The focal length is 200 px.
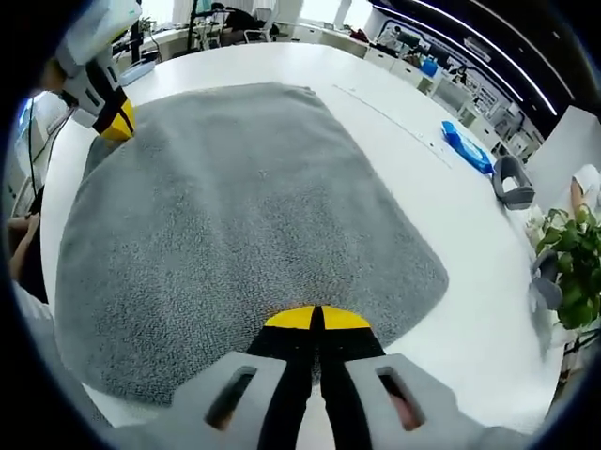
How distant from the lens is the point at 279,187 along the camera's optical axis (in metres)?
0.158

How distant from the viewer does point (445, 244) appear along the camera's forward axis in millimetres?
186

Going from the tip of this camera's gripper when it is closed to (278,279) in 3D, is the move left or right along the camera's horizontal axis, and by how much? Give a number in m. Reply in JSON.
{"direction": "left", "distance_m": 0.032}

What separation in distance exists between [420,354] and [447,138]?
0.472m

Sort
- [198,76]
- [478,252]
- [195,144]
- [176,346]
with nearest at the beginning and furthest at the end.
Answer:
[176,346] < [195,144] < [478,252] < [198,76]

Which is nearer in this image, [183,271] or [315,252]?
[183,271]

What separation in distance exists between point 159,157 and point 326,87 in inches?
12.72

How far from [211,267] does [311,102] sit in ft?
0.858

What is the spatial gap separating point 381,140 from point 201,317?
29.3 cm

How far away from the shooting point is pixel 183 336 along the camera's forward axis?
0.084 metres

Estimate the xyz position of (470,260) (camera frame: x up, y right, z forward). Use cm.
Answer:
(-5.1, 19.9, 18.6)

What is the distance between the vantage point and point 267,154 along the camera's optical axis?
17.7 centimetres

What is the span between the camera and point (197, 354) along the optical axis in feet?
0.266

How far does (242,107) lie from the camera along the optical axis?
0.216m

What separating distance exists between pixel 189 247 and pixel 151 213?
0.046 meters

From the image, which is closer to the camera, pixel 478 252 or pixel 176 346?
pixel 176 346

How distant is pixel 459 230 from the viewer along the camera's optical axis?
0.681 ft

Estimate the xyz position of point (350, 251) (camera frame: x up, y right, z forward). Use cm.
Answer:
(-2.4, 2.9, 14.2)

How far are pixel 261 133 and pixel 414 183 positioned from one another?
0.192m

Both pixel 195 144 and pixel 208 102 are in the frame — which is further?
pixel 208 102

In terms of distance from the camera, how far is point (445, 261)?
174 millimetres

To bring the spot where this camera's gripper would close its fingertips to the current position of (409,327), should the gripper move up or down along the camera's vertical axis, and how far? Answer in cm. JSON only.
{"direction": "down", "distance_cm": 3.0}

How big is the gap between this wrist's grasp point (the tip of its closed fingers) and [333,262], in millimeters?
26

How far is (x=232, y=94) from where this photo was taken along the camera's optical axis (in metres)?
0.230

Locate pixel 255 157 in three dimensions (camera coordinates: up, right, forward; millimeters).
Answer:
(57, -51, 171)

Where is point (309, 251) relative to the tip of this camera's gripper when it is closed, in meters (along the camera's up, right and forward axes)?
(0.033, -0.012, 0.007)

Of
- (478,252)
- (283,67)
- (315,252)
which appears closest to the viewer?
(315,252)
